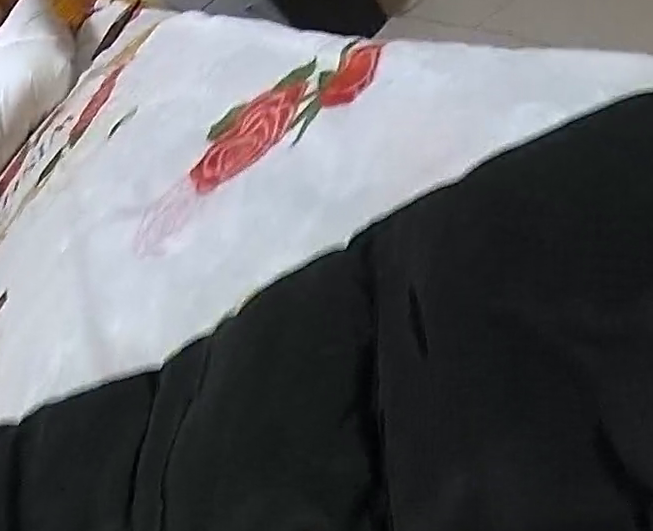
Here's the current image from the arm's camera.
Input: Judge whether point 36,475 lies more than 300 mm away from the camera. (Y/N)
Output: N
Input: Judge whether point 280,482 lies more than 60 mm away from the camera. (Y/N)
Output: Y
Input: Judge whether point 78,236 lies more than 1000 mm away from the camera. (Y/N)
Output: N
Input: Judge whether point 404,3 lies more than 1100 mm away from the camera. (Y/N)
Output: Y
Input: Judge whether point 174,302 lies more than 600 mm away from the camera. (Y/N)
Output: N
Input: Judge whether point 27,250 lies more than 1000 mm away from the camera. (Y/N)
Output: N
